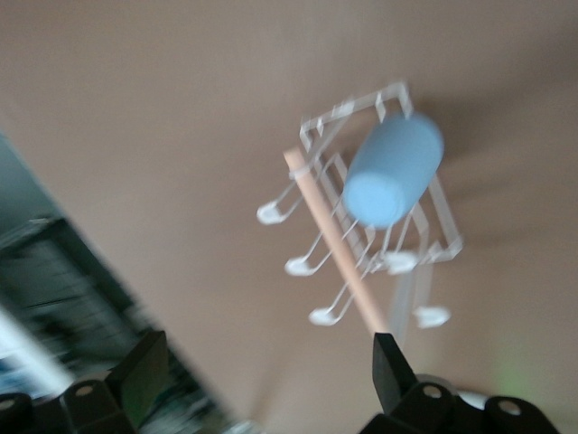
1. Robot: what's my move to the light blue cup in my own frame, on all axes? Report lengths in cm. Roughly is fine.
right: 10, up: 10, forward: 13
